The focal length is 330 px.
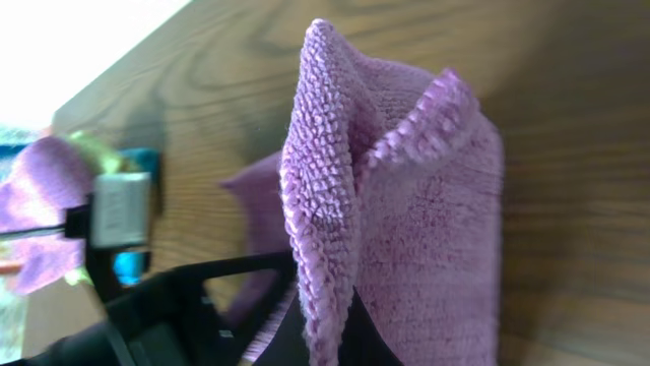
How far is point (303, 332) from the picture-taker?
6.6cm

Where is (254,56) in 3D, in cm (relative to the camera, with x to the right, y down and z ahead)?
(-6.0, -11.1, 29.2)

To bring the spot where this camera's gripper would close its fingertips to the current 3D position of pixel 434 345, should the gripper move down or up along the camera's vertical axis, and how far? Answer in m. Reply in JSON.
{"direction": "down", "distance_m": 0.033}

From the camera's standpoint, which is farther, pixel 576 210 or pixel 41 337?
pixel 41 337

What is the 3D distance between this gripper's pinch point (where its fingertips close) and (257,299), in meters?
0.12

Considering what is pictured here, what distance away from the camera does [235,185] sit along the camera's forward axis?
0.938ft

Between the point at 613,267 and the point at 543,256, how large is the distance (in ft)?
0.07

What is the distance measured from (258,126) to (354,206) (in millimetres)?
201

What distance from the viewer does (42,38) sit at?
1.684 ft

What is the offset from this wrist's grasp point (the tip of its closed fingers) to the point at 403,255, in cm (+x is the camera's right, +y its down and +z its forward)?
(3.4, -0.4, 4.2)

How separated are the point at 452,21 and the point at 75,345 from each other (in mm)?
258

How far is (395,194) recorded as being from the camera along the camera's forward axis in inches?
5.17

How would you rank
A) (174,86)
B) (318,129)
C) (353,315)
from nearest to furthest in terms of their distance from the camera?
(353,315), (318,129), (174,86)

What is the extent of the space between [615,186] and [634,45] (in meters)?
0.06

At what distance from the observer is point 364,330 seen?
67mm

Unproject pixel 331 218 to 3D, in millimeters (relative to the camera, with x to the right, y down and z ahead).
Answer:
(3, 10, 89)

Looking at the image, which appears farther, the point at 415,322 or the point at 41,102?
the point at 41,102

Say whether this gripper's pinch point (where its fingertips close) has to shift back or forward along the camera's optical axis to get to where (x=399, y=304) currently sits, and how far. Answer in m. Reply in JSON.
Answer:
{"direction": "forward", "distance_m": 0.039}

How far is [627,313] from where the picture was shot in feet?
0.41

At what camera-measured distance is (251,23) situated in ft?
0.99

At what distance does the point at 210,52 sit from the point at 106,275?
0.25 metres

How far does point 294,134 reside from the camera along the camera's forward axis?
9.8 cm

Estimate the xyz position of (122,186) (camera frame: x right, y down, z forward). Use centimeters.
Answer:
(-11.3, 0.3, 18.5)

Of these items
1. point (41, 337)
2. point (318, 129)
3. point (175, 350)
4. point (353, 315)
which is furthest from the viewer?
point (41, 337)

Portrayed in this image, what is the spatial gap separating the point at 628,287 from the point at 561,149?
0.06m

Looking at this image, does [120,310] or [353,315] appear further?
[120,310]

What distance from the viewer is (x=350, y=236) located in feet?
0.29
